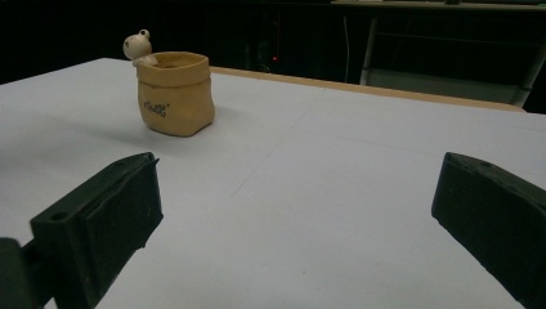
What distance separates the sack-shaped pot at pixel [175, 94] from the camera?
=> 11.2 in, roughly.
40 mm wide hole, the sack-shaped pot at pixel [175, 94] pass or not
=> No
